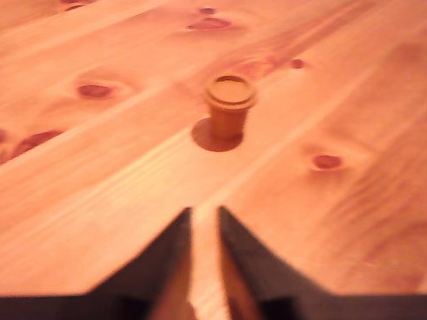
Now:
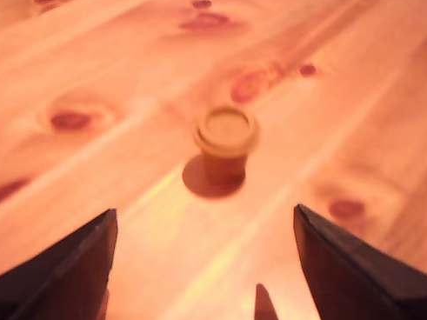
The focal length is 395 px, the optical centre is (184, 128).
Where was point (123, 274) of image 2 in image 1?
[141, 199]
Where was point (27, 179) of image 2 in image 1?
[59, 130]
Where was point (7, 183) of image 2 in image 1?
[41, 132]
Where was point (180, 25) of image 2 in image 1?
[188, 26]
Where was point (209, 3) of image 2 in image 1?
[213, 10]
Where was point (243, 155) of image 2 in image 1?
[244, 110]
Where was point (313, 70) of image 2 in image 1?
[302, 64]
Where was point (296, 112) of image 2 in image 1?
[287, 93]
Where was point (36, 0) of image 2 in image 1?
[61, 1]
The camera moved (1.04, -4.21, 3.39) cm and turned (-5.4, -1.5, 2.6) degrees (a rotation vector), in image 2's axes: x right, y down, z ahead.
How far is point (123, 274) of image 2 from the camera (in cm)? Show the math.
Same point in image 1: (141, 199)
Lens distortion: small
Without the rotation = (141, 199) rotated by (5.4, 1.5, -2.6) degrees = (154, 163)
Shift in y = 163 − 274 = -111 px
Pixels from centre = 163 − 128 = 35 px
Depth = (focal length × move down − pixels from centre × move ahead) / shift = (395 × (-4.21) − 35 × 3.39) / (-111) = (-1662.95 − 118.65) / (-111) = -1781.6 / (-111) = 16.1 cm
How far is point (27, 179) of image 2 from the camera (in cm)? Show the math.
Same point in image 1: (59, 130)
Lens distortion: small
Without the rotation = (59, 130) rotated by (5.4, 1.5, -2.6) degrees = (69, 98)
Shift in y = 98 − 179 = -81 px
Pixels from centre = 98 − 128 = -30 px
Depth = (focal length × move down − pixels from centre × move ahead) / shift = (395 × (-4.21) − (-30) × 3.39) / (-81) = (-1662.95 − (-101.7)) / (-81) = -1561.25 / (-81) = 19.3 cm
